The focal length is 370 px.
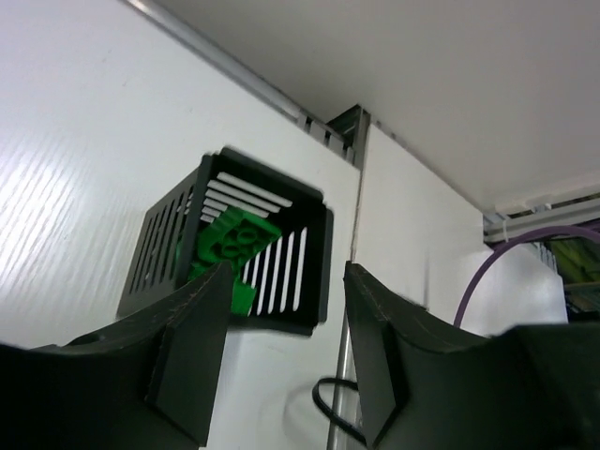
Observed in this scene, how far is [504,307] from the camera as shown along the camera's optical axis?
566mm

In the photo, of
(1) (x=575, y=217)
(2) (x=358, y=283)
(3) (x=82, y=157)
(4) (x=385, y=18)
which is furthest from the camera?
(1) (x=575, y=217)

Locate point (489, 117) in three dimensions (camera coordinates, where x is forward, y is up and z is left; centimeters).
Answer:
(41.8, 12.3, -21.3)

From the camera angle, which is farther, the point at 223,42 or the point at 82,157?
the point at 223,42

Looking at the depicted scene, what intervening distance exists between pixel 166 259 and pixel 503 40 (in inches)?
13.74

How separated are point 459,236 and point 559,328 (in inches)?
20.87

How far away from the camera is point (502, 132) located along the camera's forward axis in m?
0.435

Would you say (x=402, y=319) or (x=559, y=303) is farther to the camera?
(x=559, y=303)

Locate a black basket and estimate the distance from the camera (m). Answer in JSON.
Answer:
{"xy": [164, 248], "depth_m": 0.190}

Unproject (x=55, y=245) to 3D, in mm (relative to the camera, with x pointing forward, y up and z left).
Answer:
(216, -12, 147)

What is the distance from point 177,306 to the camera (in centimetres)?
9.7

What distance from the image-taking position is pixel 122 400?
0.062 m

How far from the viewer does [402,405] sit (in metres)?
0.067

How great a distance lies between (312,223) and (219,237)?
0.059m

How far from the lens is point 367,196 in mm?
409

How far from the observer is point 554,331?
0.109ft

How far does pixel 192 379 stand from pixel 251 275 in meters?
0.162

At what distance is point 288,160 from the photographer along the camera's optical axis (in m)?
0.354
